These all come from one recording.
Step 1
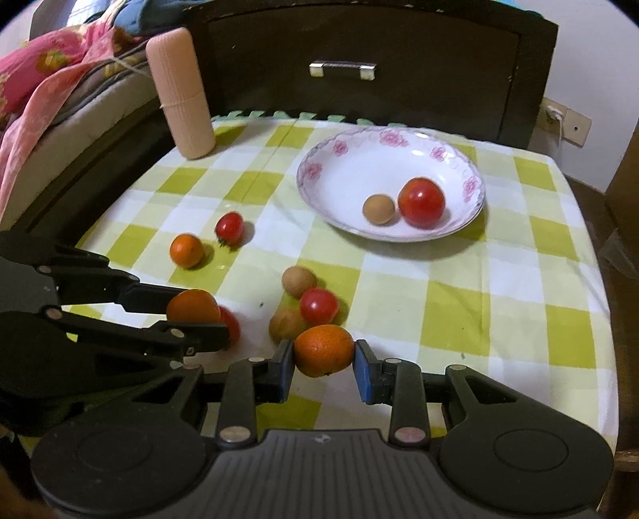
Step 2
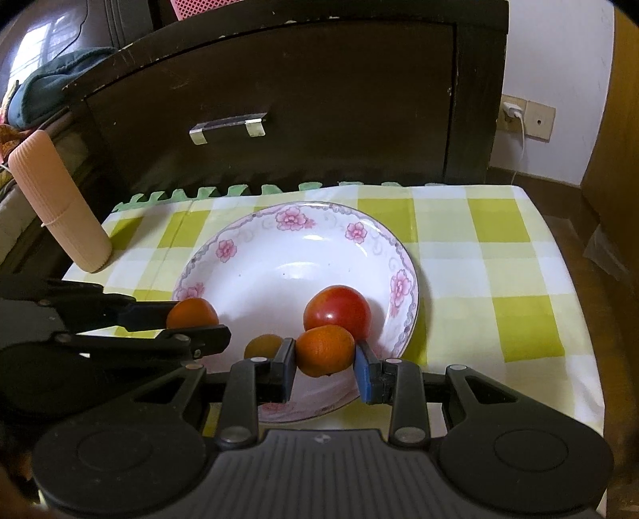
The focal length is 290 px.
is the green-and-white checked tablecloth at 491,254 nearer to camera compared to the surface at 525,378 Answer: no
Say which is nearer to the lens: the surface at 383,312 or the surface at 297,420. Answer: surface at 297,420
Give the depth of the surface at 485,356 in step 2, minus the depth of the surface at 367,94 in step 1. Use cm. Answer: -18.2
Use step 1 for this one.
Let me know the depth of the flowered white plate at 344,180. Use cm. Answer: 30.5
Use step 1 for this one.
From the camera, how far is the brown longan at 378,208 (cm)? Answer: 25.0
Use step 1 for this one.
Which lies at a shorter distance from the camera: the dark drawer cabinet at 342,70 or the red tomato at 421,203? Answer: red tomato
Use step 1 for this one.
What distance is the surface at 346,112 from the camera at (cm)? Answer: 39.9
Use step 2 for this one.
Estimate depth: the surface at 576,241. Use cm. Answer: 59.5
